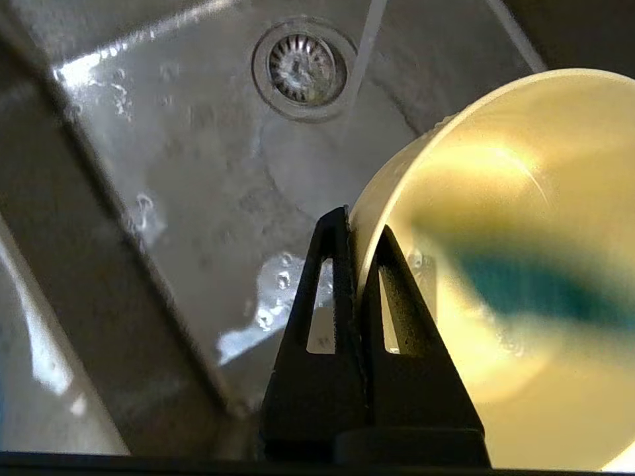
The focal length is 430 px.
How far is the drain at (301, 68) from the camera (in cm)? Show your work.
True span ~ 9.8 cm
Edge pixels: (253, 57), (346, 79)
Apparent span = sqrt((346 - 253)**2 + (79 - 57)**2) = 96 px
Distance from the camera = focal length * true span / apparent span = 430 * 9.8 / 96 = 43.9 cm
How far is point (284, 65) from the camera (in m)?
0.44
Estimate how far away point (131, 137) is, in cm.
41.0
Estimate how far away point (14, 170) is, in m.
0.23
